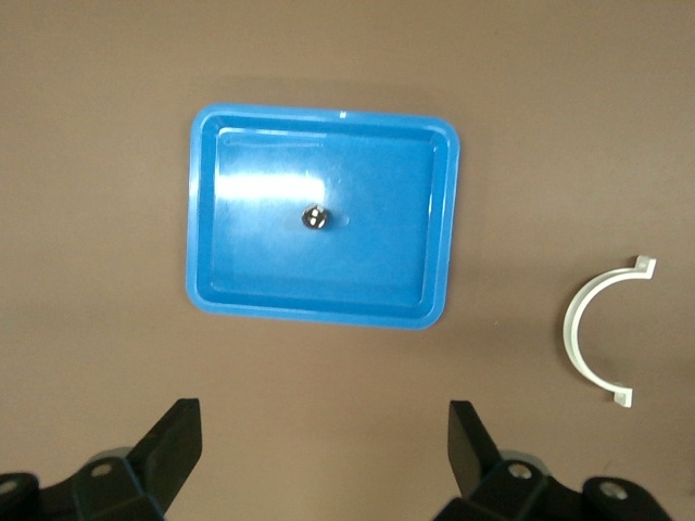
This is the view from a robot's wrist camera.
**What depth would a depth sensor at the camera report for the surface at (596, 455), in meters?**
Around 0.580 m.

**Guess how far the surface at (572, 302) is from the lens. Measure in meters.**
Around 0.552 m.

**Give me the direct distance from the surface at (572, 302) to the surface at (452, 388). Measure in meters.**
Around 0.196 m.

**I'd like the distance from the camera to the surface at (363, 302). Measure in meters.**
Around 0.565 m.

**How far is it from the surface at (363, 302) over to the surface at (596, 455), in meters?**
Around 0.391 m.

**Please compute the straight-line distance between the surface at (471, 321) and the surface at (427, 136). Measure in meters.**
Around 0.250 m.

